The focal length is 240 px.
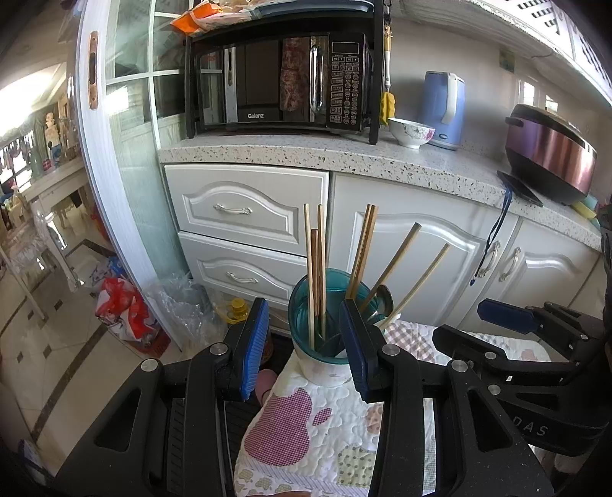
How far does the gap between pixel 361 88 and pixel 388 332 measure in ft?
1.616

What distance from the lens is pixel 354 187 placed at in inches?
17.95

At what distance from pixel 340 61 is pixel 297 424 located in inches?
25.90

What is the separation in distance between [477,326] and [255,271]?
0.704 metres

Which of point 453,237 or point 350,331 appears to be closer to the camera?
point 350,331

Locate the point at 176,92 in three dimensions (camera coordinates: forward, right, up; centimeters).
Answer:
(54.6, -40.1, 50.1)

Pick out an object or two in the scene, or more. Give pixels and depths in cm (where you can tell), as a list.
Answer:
- bowl (411, 132): 44.9 cm
- rice cooker (547, 153)
- teal inner liner (319, 358): 23.7 cm
- kettle (444, 109): 49.0 cm
- microwave (283, 80): 44.0 cm

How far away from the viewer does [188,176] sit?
21.32 inches

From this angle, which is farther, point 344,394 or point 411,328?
point 411,328

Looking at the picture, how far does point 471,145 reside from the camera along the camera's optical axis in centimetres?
64.8

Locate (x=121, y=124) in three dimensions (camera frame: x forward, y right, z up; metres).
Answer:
(0.412, -0.471, 0.326)

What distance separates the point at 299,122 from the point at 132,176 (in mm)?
470

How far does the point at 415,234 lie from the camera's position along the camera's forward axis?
0.248 meters

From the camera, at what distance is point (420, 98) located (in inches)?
24.59

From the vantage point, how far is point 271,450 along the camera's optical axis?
0.749 ft

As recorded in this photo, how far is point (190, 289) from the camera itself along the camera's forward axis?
56.9cm

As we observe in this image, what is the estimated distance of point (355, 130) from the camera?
1.532 ft

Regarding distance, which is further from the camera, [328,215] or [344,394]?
[328,215]
